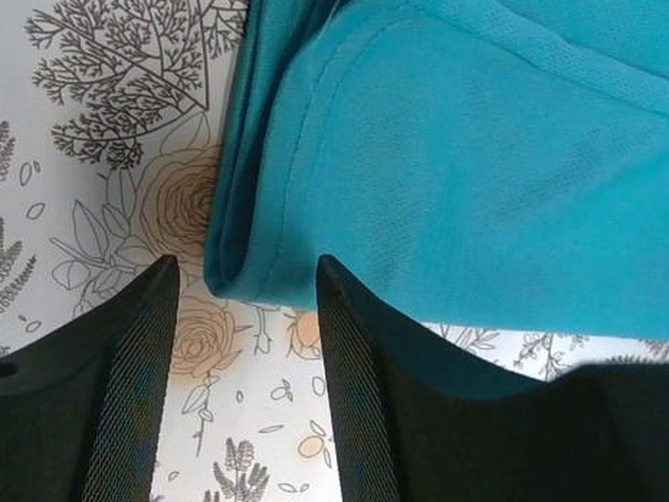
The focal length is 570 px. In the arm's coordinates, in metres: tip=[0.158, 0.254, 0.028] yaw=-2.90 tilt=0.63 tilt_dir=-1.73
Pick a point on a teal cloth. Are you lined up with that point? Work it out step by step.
Teal cloth: pixel (469, 117)
Going straight down, the gripper lands at: (240, 261)
Gap right in the image ≈ 0.070 m
Gap up in the image ≈ 0.035 m
Image right, in the arm's axes = (cos(yaw), sin(yaw)) = (cos(-2.90), sin(-2.90)) = (-0.971, -0.239)
Image up, in the arm's axes = (-sin(yaw), cos(yaw)) = (0.239, -0.971)
Move = gap right × image right + gap up × image up = 0.070 × (-0.971, -0.239) + 0.035 × (0.239, -0.971) = (-0.060, -0.051) m
Goal = tip + move = (0.158, 0.254) + (-0.060, -0.051) = (0.098, 0.203) m
Distance to move = √((-0.060)² + (-0.051)²) = 0.079 m
Lined up (within 0.02 m)? 0.079 ≥ 0.02, so no
